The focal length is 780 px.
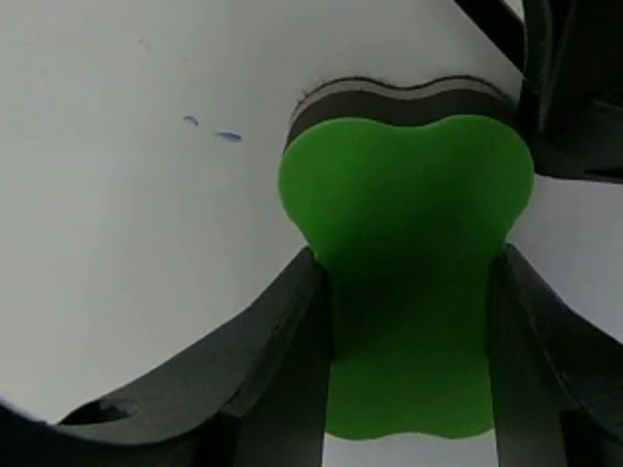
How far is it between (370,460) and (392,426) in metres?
0.03

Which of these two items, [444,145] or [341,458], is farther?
[341,458]

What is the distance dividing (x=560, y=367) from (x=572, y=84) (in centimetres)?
3.8

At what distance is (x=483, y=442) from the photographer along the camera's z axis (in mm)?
178

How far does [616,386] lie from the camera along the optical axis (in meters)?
0.08

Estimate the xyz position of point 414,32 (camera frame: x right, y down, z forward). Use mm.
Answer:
(18, -36, 136)

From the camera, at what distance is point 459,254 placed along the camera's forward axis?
0.13 meters

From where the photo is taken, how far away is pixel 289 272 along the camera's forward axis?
12.9cm

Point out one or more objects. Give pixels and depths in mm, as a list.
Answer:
- eraser [404, 186]: 125 mm

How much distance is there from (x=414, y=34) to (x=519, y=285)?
4.9cm

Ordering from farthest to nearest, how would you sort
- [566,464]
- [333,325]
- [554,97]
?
1. [333,325]
2. [554,97]
3. [566,464]

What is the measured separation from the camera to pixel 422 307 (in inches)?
5.44

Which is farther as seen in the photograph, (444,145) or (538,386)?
(444,145)

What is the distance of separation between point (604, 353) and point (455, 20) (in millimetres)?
68

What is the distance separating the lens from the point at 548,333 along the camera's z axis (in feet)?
0.32

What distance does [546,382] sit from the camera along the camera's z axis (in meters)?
0.08

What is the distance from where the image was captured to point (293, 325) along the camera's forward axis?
0.345 ft

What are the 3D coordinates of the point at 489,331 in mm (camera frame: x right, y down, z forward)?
(31, 18, 138)
